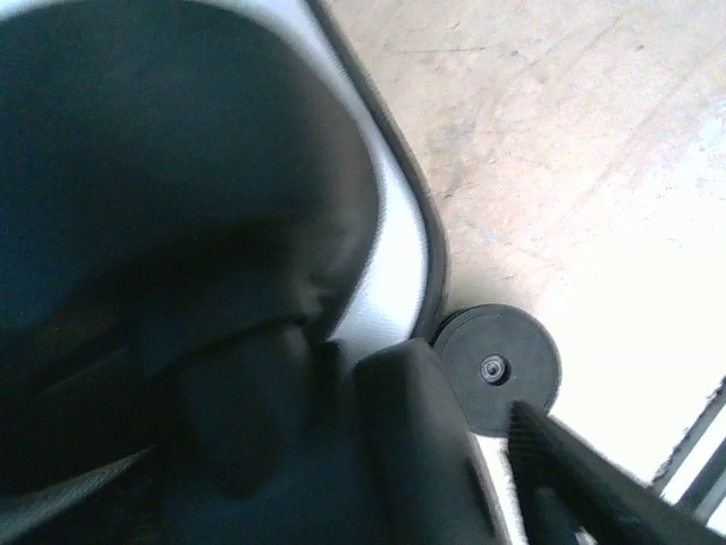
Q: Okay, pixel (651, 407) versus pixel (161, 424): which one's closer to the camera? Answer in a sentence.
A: Measured from the camera, the closer of pixel (651, 407) and pixel (161, 424) is pixel (161, 424).
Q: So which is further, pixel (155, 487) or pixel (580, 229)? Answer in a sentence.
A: Comparing how far pixel (155, 487) and pixel (580, 229) are from the camera, the farther is pixel (580, 229).
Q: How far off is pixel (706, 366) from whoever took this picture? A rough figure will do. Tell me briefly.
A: The scene depth at pixel (706, 366) is 207mm.
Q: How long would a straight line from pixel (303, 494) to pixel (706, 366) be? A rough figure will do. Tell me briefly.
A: Pixel (303, 494) and pixel (706, 366) sit about 223mm from each other.
